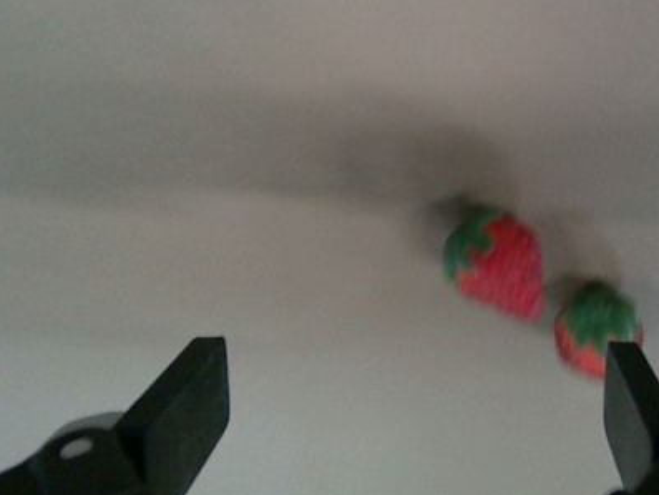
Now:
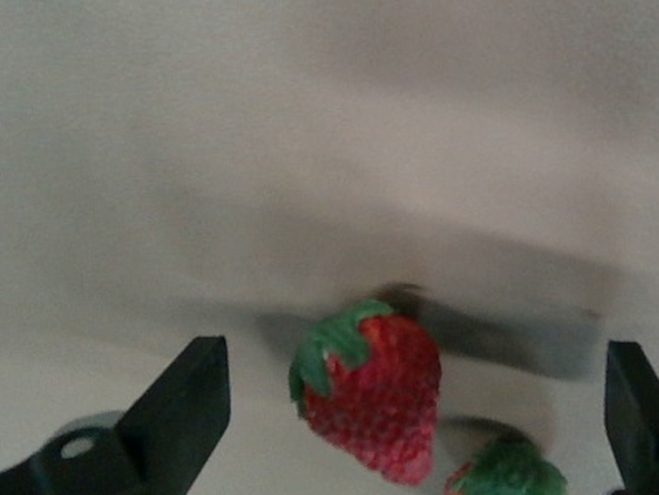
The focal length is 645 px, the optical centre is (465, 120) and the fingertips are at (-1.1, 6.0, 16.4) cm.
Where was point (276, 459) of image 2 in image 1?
[439, 322]
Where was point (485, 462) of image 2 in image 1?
[578, 301]
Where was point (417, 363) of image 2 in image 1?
[528, 245]
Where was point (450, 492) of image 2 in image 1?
[559, 323]
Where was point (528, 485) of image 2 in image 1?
[610, 311]
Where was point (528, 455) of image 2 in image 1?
[607, 292]
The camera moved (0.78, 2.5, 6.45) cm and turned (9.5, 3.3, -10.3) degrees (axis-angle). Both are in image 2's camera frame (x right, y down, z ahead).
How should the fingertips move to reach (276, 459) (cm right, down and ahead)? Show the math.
Same point in image 1: (439, 322)
Lens distortion: small
Corrected for the turn = (439, 322) rotated by (-9.5, -3.3, 10.3) degrees = (350, 436)
Shift in x = 350 − 276 = 74 px
Pixels from centre = 350 − 465 = -115 px
Depth = (focal length × move right − pixels from centre × move ahead) / shift = (645 × 0.78 − (-115) × 6.45) / 74 = (503.1 − (-741.75)) / 74 = 1244.85 / 74 = 16.8 cm
Right of the camera = (x − centre x) × depth / focal length = (276 − 465) × 16.8 / 645 = -4.9 cm
Down from the camera = (y − centre y) × depth / focal length = (459 − 120) × 16.8 / 645 = 8.8 cm
From the fingertips = (right, down, depth) − fingertips = (-4.9, 8.8, 16.8) − (-1.1, 6.0, 16.4) = (-3.8, 2.8, 0.4) cm
Is that point where the fingertips would close? no
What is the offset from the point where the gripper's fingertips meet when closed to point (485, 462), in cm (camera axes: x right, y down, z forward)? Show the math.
Same point in image 1: (578, 301)
Lens distortion: small, but there's too little parallax to triangulate reliably
Depth by eye ≈ 15.5 cm
Right of the camera = (x − centre x) × depth / focal length = (485 − 465) × 15.5 / 645 = 0.5 cm
Down from the camera = (y − centre y) × depth / focal length = (462 − 120) × 15.5 / 645 = 8.2 cm
From the fingertips = (right, down, depth) − fingertips = (0.5, 8.2, 15.5) − (-1.1, 6.0, 16.4) = (1.6, 2.2, -0.9) cm
Is that point where the fingertips would close? no
